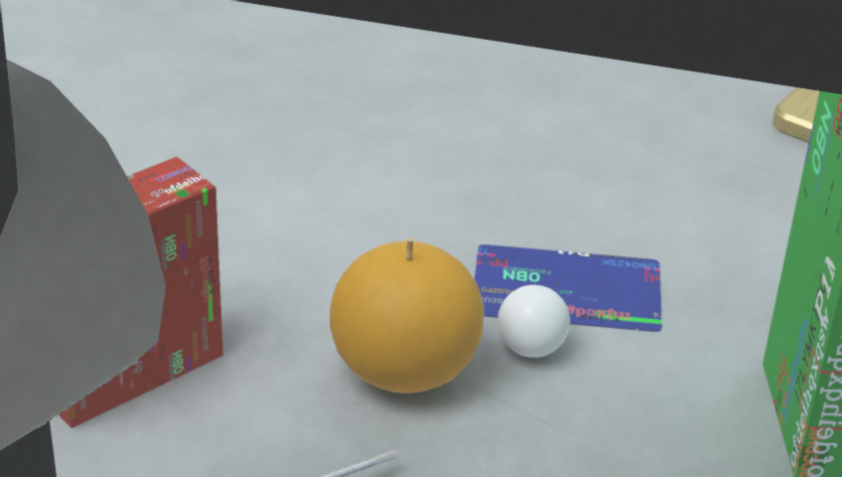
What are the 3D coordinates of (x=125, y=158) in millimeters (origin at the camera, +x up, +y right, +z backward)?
(40, -149, -831)

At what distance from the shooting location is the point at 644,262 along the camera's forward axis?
775 mm

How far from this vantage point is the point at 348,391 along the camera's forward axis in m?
0.695

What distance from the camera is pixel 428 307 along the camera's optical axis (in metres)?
0.659

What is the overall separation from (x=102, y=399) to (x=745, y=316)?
288 mm

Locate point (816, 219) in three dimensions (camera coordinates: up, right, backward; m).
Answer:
(0.007, 0.153, -0.637)

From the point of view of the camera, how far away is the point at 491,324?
2.410ft

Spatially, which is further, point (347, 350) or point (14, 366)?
point (347, 350)

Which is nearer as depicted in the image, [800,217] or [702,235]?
[800,217]

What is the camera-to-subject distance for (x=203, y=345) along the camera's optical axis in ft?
2.287

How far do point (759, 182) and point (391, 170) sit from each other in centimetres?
18.7

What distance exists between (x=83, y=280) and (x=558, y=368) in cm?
33.6

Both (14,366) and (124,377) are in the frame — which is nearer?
(14,366)

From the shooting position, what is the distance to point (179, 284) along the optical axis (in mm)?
670

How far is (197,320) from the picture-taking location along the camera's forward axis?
0.687 meters

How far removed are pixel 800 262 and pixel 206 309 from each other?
244 millimetres

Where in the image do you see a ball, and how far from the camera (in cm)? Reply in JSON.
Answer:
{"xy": [533, 321], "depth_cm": 69.7}

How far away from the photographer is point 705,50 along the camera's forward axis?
1.144 ft
